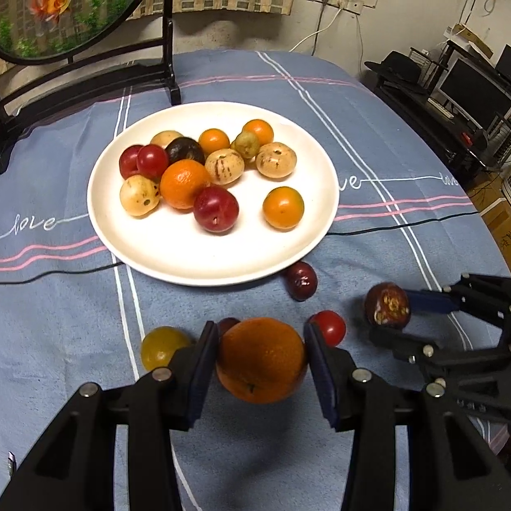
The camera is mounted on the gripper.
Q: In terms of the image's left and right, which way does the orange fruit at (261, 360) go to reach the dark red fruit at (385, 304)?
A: right
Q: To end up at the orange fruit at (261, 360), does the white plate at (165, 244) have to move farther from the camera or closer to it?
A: closer
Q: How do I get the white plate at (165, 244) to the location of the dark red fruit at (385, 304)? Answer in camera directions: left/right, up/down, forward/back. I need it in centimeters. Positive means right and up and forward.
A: (17.4, -4.6, -4.7)
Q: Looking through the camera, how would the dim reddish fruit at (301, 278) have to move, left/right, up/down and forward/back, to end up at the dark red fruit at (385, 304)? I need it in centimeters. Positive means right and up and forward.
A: (5.8, -1.8, -3.3)
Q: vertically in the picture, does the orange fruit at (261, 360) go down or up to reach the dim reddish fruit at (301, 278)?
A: up
